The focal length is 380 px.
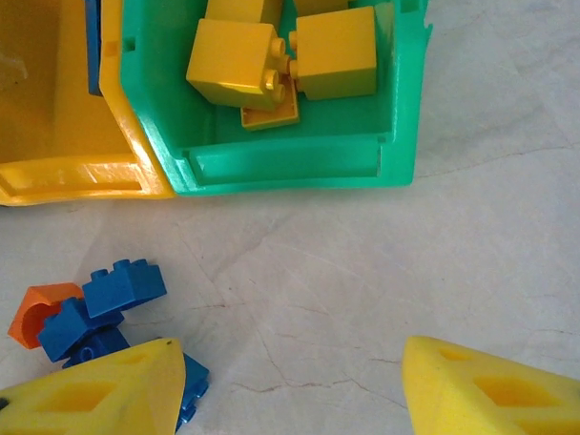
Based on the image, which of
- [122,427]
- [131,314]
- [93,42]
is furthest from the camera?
[131,314]

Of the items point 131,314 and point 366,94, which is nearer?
point 366,94

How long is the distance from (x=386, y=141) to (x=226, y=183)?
79 mm

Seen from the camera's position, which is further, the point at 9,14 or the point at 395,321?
the point at 9,14

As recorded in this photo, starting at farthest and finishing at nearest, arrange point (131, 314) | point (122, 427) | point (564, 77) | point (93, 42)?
point (131, 314) > point (93, 42) > point (564, 77) > point (122, 427)

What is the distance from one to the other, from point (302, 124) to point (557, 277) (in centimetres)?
15.1

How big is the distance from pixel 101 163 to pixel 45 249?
10.7cm

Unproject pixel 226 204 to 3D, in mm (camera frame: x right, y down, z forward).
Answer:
(-38, -8, 226)

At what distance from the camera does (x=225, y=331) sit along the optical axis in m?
0.219

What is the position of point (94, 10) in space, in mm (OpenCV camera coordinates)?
(-113, -119, 212)

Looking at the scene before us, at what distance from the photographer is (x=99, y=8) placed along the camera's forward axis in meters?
0.213

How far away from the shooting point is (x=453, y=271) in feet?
0.633

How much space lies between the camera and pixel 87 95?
0.250 meters

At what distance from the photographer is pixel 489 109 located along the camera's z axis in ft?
0.641

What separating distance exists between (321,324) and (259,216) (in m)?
0.071

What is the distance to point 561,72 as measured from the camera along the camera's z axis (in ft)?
0.620

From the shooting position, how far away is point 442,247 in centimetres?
19.5

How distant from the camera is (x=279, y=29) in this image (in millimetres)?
222

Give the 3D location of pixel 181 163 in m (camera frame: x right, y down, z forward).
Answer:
(-0.052, -0.026, 0.180)

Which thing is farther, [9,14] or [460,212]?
[9,14]

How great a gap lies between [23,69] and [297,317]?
0.750 ft

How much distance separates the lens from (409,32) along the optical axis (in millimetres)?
131

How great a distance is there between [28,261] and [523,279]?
307 millimetres
